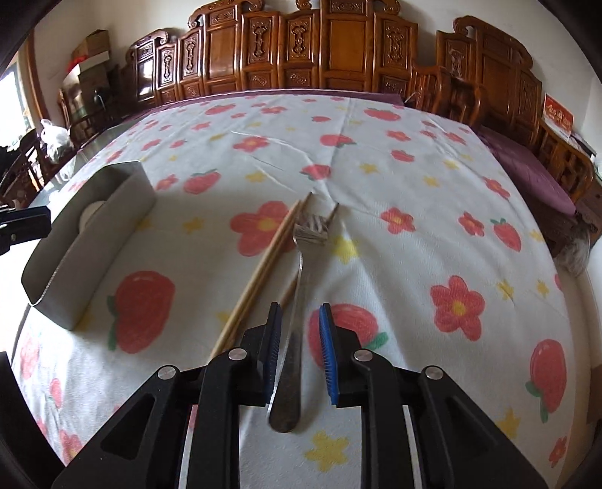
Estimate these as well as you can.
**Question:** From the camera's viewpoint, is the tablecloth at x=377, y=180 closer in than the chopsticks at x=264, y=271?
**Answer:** no

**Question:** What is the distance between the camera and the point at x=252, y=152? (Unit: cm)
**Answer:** Estimated at 30.4cm.

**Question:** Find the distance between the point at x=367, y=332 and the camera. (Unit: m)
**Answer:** Somewhere near 0.143m.

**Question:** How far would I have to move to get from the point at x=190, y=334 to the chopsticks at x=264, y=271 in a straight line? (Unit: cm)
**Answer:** That's roughly 7.4cm.

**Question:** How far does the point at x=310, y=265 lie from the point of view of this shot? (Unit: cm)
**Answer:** It's about 18.0cm away.

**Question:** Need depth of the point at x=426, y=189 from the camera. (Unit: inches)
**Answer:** Somewhere near 9.5in.

